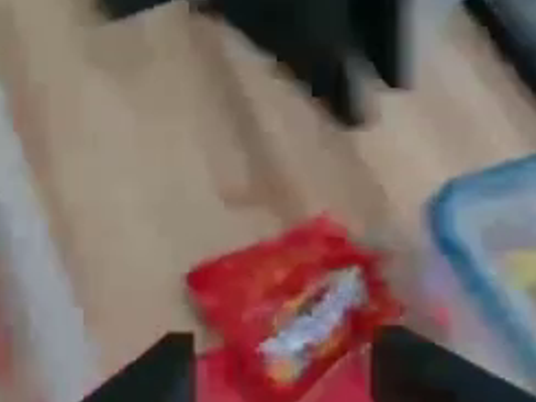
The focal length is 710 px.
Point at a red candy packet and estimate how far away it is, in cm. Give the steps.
Pixel: (295, 302)
Endpoints: (267, 243), (331, 368)
Size in the image = √((331 - 267)² + (368 - 243)²) = 140 px
Physical size ≈ 6.3 cm
Distance = focal length × physical size / size in the image = 710 × 6.3 / 140 = 31.9 cm
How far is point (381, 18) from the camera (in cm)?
27.4
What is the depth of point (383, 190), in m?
0.369
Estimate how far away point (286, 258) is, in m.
0.318
